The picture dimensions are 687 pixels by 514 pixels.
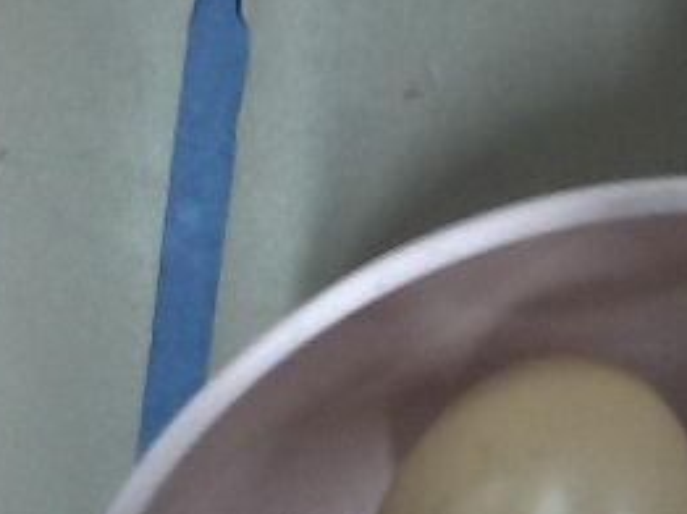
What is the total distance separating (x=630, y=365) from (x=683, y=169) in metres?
0.03

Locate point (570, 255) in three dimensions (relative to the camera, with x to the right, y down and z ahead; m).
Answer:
(0.035, 0.000, 0.184)

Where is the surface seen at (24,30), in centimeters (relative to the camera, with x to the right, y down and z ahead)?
(-5.0, -3.6, 19.5)

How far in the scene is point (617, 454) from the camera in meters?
0.15

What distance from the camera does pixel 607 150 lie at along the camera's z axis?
7.42 inches

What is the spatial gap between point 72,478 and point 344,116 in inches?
3.02

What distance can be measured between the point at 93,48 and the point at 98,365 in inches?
2.05

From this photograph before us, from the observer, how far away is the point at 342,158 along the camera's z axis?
0.634 feet

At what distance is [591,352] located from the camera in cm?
19.3

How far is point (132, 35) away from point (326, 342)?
57 millimetres

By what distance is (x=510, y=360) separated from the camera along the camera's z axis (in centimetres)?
19.5

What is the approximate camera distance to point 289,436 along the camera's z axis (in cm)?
18.8

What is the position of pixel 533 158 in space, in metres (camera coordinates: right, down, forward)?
(0.030, -0.015, 0.190)

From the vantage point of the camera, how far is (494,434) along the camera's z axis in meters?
0.15

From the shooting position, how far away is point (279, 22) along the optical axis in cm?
18.9

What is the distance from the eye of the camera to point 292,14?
0.620ft

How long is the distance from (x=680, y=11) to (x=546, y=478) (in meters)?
0.08

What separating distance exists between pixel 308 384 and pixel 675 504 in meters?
0.06
